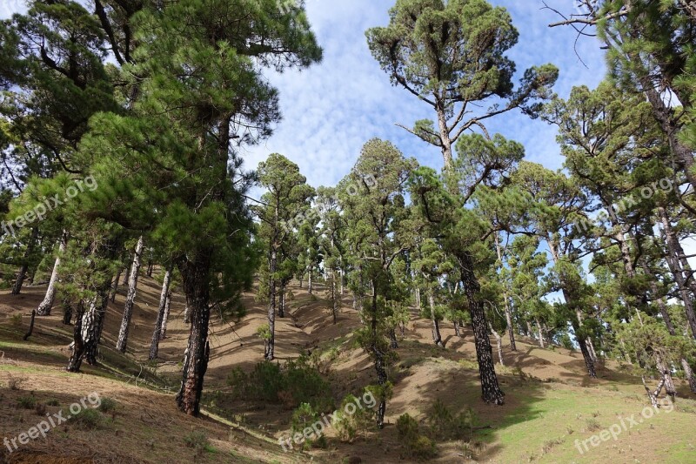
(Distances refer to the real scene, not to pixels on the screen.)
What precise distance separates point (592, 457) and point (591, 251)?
961 centimetres

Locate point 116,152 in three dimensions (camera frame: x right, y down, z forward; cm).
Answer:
(-489, -167, 729)

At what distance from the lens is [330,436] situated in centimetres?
1192

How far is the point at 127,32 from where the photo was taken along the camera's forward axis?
12.8 m

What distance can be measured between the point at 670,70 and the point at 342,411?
11790 millimetres

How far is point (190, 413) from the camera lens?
7984 millimetres

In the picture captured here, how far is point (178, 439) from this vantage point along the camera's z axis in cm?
589

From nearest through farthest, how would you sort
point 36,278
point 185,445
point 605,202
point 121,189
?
1. point 185,445
2. point 121,189
3. point 605,202
4. point 36,278

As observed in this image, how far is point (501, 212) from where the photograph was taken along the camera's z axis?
13.8 metres

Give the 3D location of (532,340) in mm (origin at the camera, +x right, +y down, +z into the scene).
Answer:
(22096, 12998, 41312)

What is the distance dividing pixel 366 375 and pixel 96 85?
55.3ft

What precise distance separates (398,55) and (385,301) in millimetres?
11368

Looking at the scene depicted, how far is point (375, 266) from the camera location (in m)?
14.1

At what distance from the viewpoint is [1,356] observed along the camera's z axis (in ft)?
28.1

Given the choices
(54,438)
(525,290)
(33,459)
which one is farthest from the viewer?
(525,290)

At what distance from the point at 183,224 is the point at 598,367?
28.7 meters

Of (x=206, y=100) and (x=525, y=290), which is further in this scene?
(x=525, y=290)

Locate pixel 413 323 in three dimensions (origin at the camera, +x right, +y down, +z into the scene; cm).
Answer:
(638, 888, 3359)

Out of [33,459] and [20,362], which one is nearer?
[33,459]

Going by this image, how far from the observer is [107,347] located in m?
16.7

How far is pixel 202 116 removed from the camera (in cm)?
893

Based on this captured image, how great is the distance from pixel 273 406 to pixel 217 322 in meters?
17.7

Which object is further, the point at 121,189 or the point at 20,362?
the point at 20,362
